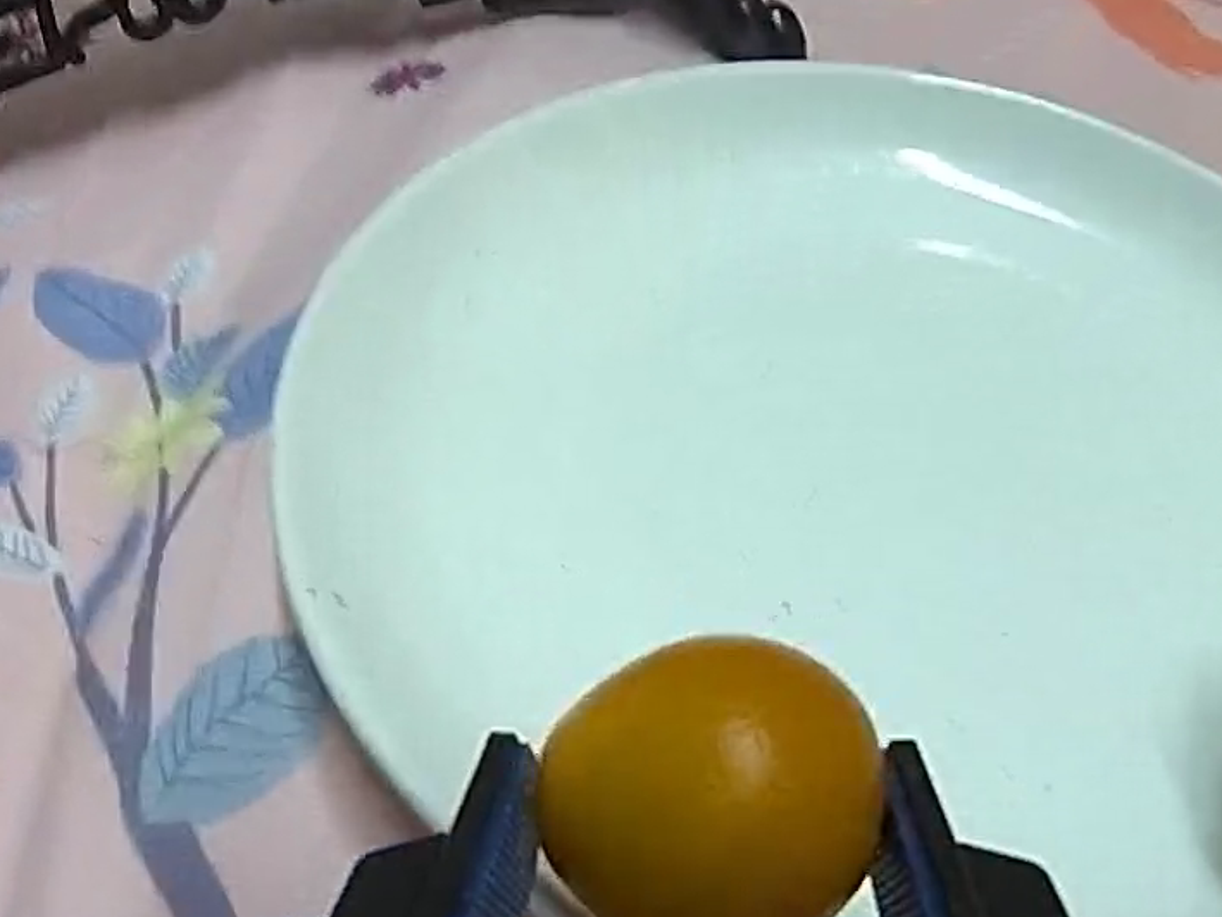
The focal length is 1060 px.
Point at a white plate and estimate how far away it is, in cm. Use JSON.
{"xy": [940, 386], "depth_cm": 23.6}
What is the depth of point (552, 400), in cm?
22.2
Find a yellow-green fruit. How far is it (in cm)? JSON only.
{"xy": [710, 783], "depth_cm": 10.1}
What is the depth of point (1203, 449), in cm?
22.8
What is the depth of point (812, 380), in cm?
23.5
